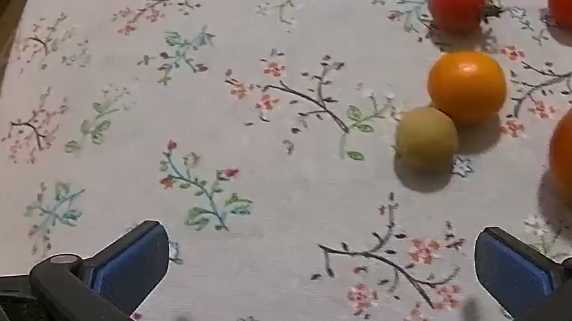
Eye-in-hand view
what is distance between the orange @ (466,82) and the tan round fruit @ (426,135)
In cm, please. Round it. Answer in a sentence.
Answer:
It's about 3 centimetres.
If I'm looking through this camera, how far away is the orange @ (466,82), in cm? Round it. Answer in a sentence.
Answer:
Its depth is about 18 centimetres.
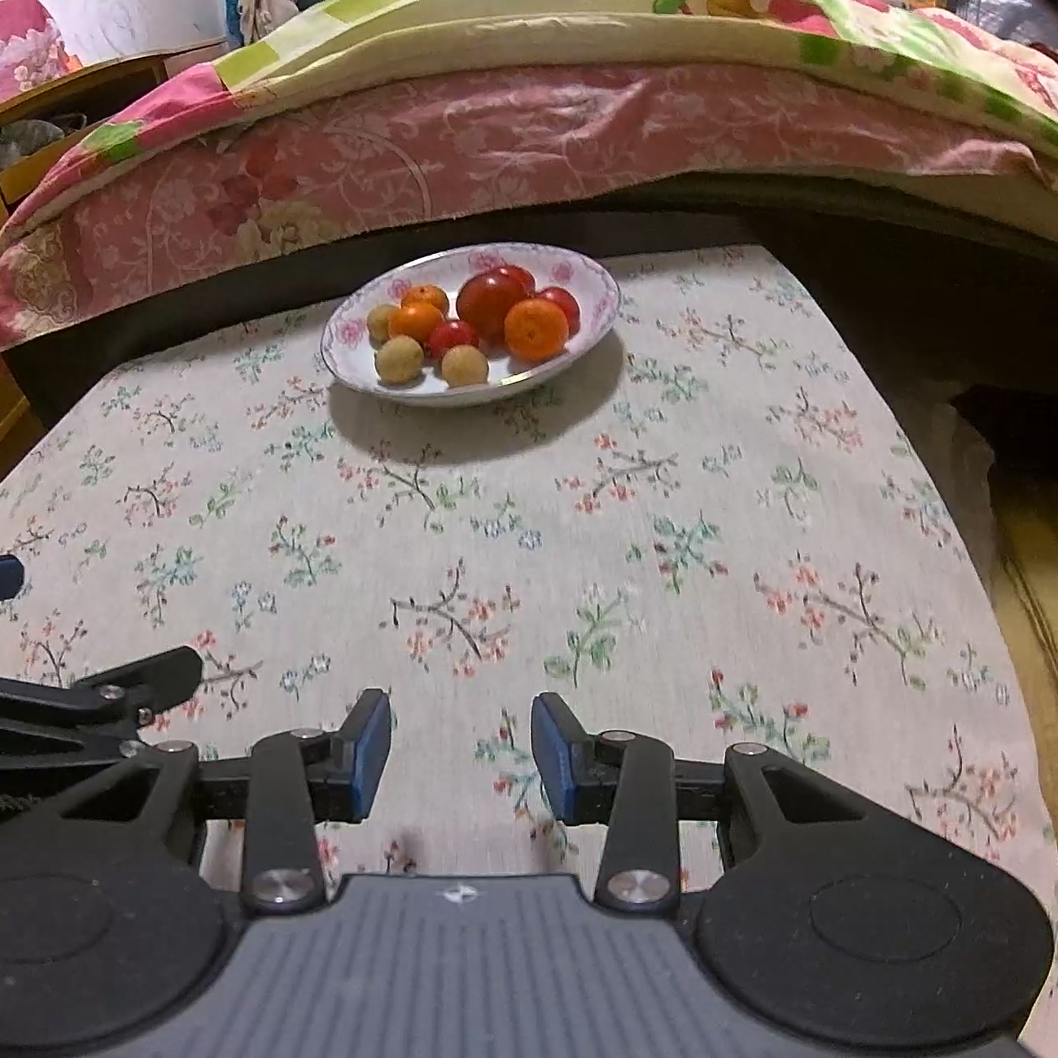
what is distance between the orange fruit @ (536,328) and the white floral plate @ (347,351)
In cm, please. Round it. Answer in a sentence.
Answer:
It's about 12 centimetres.
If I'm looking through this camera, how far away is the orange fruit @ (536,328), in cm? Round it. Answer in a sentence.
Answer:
Its depth is about 30 centimetres.
